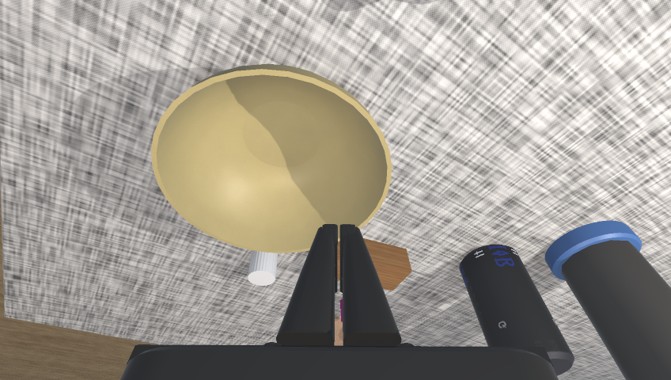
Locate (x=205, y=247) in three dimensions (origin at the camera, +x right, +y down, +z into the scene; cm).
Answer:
(-13.8, 6.1, 35.3)

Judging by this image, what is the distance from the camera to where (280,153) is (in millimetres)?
270

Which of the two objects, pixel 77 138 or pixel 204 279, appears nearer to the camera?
pixel 77 138

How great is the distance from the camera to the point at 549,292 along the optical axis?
451mm

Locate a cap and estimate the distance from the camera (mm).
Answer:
[263,267], 337 mm

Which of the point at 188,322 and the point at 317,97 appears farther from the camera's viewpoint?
the point at 188,322

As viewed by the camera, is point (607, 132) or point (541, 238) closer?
point (607, 132)

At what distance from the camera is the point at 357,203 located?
0.260 m

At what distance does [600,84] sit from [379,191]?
0.183 metres

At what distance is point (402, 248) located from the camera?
36.8cm

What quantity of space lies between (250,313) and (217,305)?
1.81 inches

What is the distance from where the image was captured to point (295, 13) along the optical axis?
204 millimetres

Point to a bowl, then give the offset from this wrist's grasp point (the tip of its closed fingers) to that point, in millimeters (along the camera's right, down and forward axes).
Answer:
(270,157), offset (-55, -43, 138)

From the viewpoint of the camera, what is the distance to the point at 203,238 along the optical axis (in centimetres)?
34.3

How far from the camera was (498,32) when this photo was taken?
217mm

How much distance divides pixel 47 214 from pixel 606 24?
473 millimetres

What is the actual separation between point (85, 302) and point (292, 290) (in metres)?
0.257

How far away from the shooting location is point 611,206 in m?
0.337

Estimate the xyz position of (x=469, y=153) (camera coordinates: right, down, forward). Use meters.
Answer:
(0.114, -0.031, 0.283)

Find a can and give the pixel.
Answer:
(511,304)
